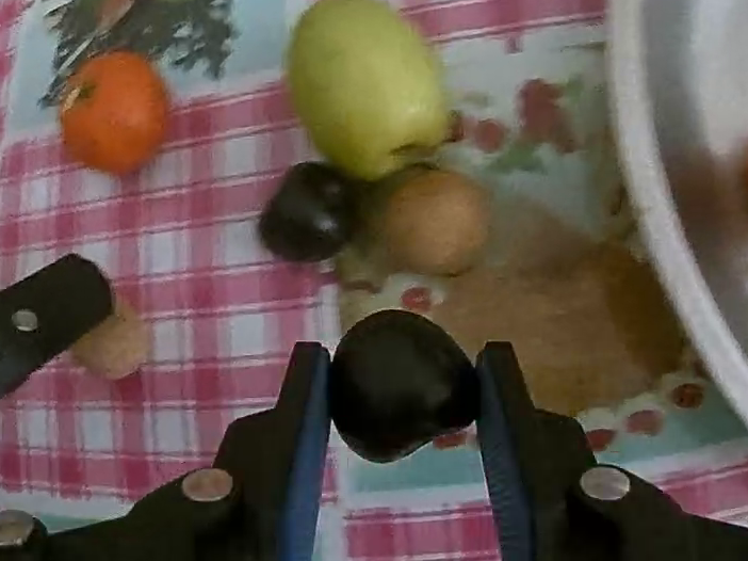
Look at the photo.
How wide is the small brown kiwi located at (x=437, y=214), so I know how far to open the claw in cm?
2.7 cm
From this vantage point, how far off is the large green fruit located at (x=366, y=84) in cm?
15.1 cm
